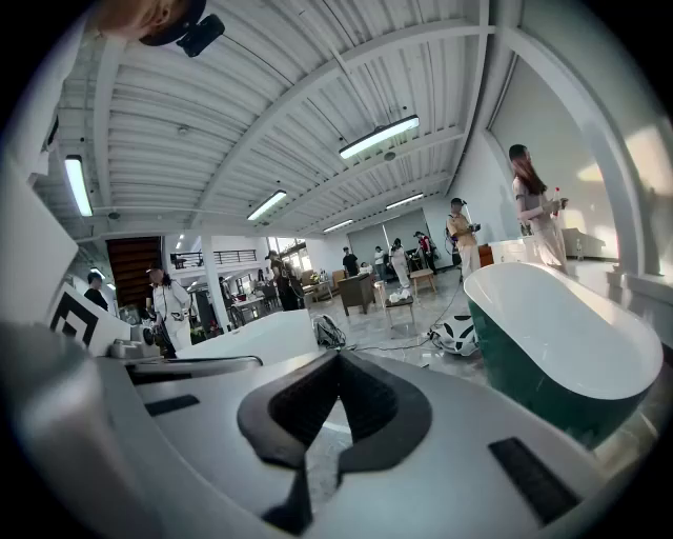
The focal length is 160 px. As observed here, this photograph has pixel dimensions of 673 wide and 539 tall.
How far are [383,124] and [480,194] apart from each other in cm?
252.5

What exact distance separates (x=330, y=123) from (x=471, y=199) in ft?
11.951

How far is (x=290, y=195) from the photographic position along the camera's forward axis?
339.9 centimetres

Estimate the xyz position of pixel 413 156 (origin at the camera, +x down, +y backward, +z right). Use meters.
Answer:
(-2.478, -2.851, 1.637)

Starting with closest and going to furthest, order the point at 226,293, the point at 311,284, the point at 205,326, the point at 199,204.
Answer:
the point at 199,204 → the point at 205,326 → the point at 226,293 → the point at 311,284

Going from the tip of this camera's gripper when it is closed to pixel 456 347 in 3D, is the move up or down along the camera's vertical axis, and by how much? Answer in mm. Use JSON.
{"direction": "down", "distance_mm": 556}

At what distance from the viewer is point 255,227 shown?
425.7 centimetres

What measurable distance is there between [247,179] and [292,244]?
2.628 metres

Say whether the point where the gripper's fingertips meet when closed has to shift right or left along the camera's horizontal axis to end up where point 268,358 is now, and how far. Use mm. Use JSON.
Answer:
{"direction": "left", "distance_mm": 732}

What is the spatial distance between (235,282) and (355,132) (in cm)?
504.9

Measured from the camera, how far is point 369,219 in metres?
4.873

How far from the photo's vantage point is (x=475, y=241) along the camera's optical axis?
6.769 feet

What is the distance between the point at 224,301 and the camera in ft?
11.285

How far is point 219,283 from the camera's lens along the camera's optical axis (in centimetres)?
327.9

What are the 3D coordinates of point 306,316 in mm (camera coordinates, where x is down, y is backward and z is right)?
(614, -2040, -425)

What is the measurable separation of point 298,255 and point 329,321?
319.6 centimetres

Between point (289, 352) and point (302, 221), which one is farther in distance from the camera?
point (302, 221)

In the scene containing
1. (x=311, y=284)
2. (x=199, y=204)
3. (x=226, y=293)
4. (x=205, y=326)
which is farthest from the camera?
(x=311, y=284)

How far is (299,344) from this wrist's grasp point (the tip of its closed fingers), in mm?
1986

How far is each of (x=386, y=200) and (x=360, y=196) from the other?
0.883 meters

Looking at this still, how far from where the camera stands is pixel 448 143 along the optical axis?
7.966ft

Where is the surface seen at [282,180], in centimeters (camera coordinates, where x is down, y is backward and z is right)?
(-175.1, -278.5, -110.1)

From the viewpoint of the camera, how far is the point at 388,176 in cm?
360.5

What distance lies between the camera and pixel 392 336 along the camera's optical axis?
186.0cm

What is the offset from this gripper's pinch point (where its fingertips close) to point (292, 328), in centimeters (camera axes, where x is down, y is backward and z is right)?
(66.0, -171.5, -54.6)

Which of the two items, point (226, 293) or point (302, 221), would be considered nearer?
point (226, 293)

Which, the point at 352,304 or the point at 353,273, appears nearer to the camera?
the point at 352,304
